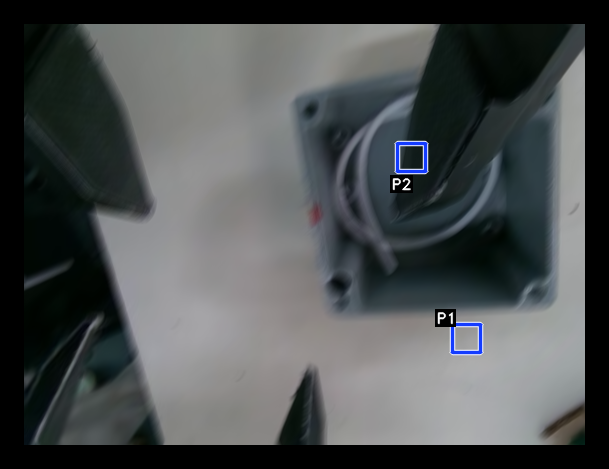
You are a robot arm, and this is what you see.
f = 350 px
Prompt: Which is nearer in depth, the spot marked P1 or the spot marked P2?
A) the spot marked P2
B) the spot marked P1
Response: A

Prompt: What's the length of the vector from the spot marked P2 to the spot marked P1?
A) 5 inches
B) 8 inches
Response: A

